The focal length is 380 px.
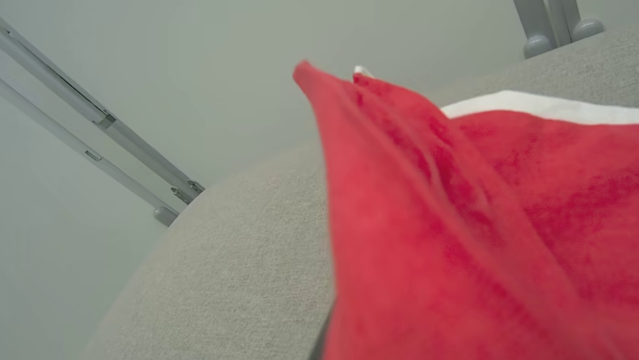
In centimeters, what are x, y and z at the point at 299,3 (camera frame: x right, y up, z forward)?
(-3.1, 29.3, 66.8)

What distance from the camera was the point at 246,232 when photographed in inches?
15.09

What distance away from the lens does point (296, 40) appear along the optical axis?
722 mm

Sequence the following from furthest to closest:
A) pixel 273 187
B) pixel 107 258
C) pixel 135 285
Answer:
1. pixel 107 258
2. pixel 135 285
3. pixel 273 187

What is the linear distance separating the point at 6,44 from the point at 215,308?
960 mm

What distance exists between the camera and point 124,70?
3.160 feet

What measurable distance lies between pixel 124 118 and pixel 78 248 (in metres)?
0.354

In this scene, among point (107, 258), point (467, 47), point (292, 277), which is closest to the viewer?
point (292, 277)

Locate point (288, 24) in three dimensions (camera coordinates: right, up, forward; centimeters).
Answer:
(-5.2, 27.3, 70.7)

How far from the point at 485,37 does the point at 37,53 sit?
1.010 m

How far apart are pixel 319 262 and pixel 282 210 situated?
0.107 meters

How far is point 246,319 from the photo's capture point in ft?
0.917

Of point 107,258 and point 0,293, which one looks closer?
point 0,293

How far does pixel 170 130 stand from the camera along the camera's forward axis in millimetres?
1080

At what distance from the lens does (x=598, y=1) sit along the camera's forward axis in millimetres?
474

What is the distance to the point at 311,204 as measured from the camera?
0.337 meters

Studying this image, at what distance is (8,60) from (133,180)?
36.5 centimetres

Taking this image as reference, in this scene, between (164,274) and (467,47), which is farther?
(467,47)

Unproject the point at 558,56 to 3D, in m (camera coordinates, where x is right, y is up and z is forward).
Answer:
(0.181, 0.095, 0.273)

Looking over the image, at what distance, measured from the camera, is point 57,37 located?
96.5 cm

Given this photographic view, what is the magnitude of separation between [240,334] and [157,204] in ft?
3.090

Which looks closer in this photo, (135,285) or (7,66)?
(135,285)

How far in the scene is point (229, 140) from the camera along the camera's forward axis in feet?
3.335
